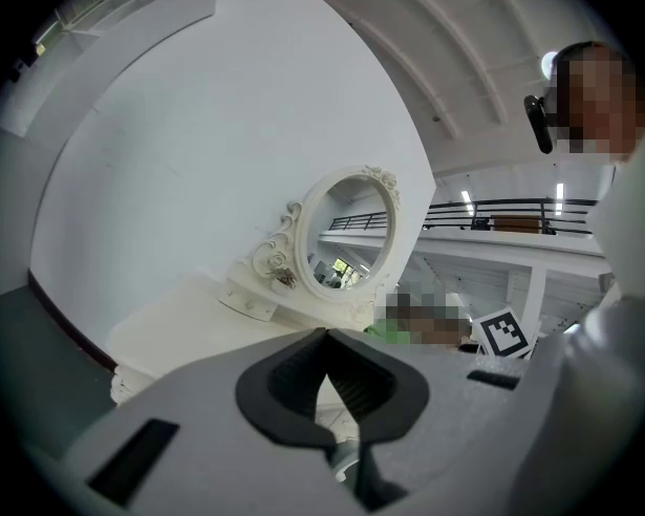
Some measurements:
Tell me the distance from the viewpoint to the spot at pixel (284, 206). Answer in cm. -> Roughly 59.5 centimeters.
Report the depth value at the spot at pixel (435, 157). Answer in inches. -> Roughly 137.6 inches.
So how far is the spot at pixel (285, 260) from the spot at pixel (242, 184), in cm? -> Roughly 32.9 centimeters.
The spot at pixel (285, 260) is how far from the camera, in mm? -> Roughly 586 millimeters.
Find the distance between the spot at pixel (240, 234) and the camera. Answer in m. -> Roughly 0.543 meters.
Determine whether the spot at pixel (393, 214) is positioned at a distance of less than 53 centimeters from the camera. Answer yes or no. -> No.
